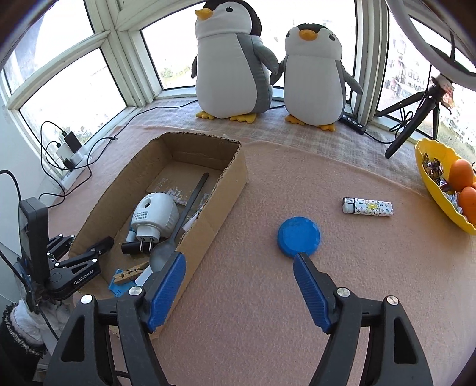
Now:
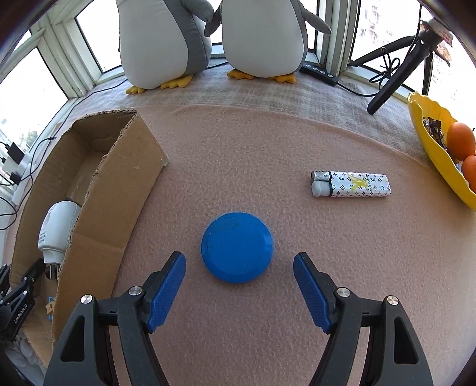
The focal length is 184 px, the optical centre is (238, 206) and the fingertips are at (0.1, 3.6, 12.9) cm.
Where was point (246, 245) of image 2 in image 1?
[305, 236]
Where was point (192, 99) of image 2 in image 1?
[260, 135]
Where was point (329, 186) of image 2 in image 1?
[353, 207]
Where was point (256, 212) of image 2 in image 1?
[310, 219]
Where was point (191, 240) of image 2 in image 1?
[268, 232]
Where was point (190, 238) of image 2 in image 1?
[267, 231]
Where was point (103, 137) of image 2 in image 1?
[190, 152]
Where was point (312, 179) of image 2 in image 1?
[343, 202]
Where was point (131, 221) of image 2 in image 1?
[225, 216]
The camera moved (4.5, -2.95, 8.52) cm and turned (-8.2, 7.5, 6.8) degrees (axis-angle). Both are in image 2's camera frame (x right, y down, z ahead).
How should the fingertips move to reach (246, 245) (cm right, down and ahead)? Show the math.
Same point in image 1: (305, 236)
Lens distortion: small
Corrected for the turn = (305, 236) rotated by (8.2, -7.5, -6.8) degrees = (280, 202)
Disparity in y = 202 − 245 = -43 px
Pixels from centre = 202 − 206 = -4 px
Depth = (focal length × move down − pixels from centre × move ahead) ÷ disparity = (184 × (-2.95) − (-4) × 8.52) ÷ (-43) = (-542.8 − (-34.08)) ÷ (-43) = -508.72 ÷ (-43) = 11.8 cm
Right of the camera = (x − centre x) × depth ÷ focal length = (246 − 238) × 11.8 ÷ 184 = 0.5 cm
Down from the camera = (y − centre y) × depth ÷ focal length = (245 − 206) × 11.8 ÷ 184 = 2.5 cm
From the fingertips = (right, down, depth) − fingertips = (0.5, 2.5, 11.8) − (0.1, 3.6, 12.9) = (0.4, -1.1, -1.1) cm
Is that point where the fingertips would close? maybe
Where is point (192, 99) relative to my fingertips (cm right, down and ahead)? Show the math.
Same point in image 1: (260, 135)
Lens distortion: too large to triangulate
Depth ≈ 22.3 cm
Right of the camera ≈ -6.6 cm
Down from the camera ≈ -15.3 cm
From the fingertips = (right, down, depth) − fingertips = (-6.6, -15.3, 22.3) − (0.1, 3.6, 12.9) = (-6.7, -18.9, 9.4) cm
Is that point where the fingertips would close? no
